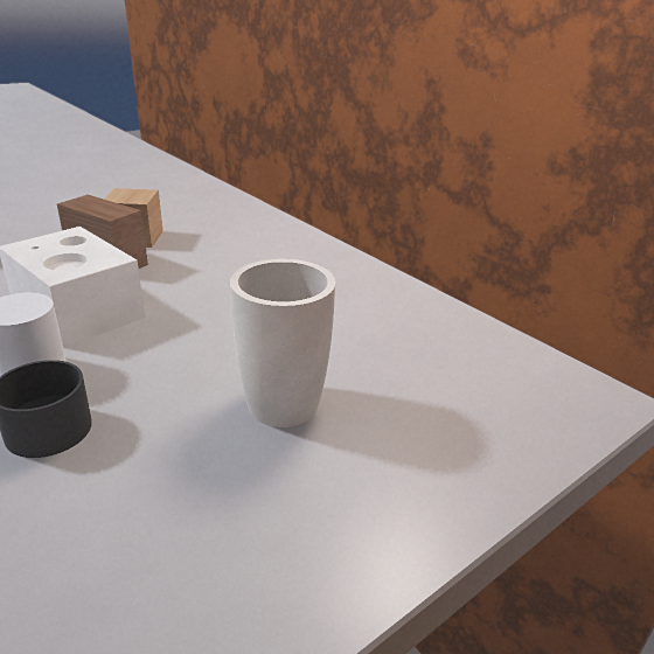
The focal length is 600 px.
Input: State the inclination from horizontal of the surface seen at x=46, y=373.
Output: around 90°
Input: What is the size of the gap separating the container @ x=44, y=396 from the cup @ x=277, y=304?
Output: around 85 mm
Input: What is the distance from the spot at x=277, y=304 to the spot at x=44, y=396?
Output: around 161 mm
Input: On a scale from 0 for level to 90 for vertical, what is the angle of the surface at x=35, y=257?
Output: around 0°
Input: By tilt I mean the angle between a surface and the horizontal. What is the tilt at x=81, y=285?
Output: around 90°
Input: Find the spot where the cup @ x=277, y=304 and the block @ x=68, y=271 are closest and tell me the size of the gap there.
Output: around 123 mm
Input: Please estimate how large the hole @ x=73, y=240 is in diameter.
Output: around 20 mm
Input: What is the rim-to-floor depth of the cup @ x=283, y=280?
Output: around 84 mm
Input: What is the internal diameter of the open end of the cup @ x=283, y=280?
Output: around 49 mm
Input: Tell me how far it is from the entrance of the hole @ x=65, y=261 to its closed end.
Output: around 6 mm
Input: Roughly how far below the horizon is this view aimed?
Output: around 31°
